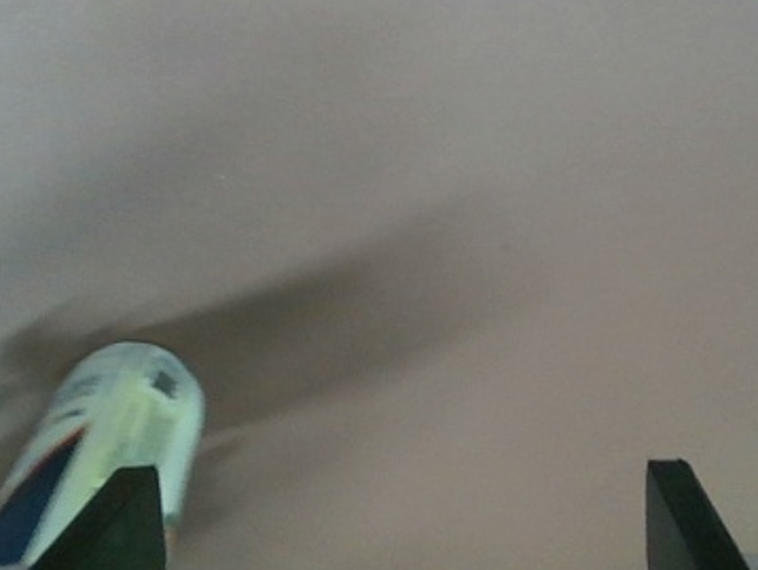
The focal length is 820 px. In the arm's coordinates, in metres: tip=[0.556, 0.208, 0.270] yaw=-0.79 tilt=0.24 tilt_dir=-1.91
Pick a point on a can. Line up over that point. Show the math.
Can: at (98, 452)
Spot straight below the gripper: (376, 122)
Offset right in the picture ≈ -0.128 m
Offset up in the picture ≈ -0.118 m
Picture right, in the arm's axes = (cos(yaw), sin(yaw)) = (cos(-0.79), sin(-0.79)) = (0.704, -0.710)
Picture up, in the arm's axes = (-sin(yaw), cos(yaw)) = (0.710, 0.704)
Move = offset right × picture right + offset up × picture up = -0.128 × (0.704, -0.710) + (-0.118) × (0.710, 0.704) = (-0.174, 0.008) m
Goal = tip + move = (0.556, 0.208) + (-0.174, 0.008) = (0.382, 0.216) m
Distance to move = √((-0.174)² + 0.008²) = 0.174 m
Lined up to begin with (within 0.02 m)? 0.174 ≥ 0.02, so no
